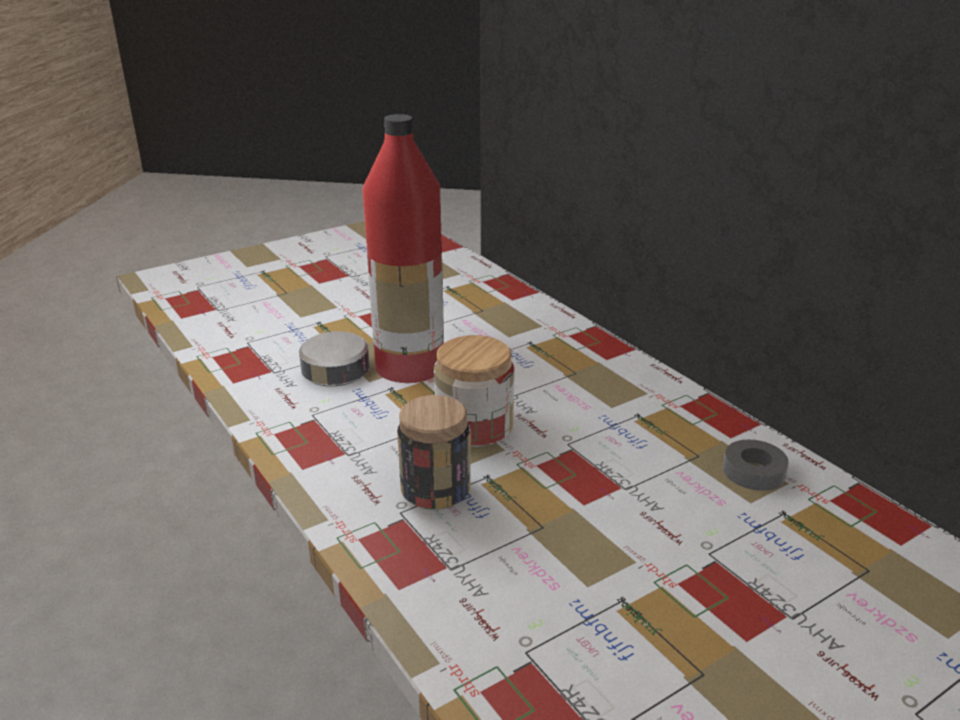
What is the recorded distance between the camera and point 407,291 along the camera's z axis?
1.006 metres

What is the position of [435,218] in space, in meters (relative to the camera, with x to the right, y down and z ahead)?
(-0.050, -0.160, 0.986)

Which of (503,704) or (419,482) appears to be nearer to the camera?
(503,704)

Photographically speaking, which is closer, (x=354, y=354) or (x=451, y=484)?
(x=451, y=484)

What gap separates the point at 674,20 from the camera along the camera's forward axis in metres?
1.156

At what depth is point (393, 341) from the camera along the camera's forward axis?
104.1cm

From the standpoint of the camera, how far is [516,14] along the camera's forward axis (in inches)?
56.39

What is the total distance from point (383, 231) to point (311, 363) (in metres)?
0.190

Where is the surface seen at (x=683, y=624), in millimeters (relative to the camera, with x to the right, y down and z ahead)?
(170, 221, 731)

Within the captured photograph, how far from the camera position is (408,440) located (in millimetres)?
827

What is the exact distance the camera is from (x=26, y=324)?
3.180 metres

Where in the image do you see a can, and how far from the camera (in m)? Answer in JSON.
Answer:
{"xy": [334, 358], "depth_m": 1.050}

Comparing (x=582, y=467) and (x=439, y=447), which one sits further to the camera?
(x=582, y=467)

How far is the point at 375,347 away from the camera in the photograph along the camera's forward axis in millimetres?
1071

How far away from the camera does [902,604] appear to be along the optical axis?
750 millimetres

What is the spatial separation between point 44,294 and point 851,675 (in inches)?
133.81

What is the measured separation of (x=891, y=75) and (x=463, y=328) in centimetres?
58.9

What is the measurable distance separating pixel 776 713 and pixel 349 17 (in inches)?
159.47
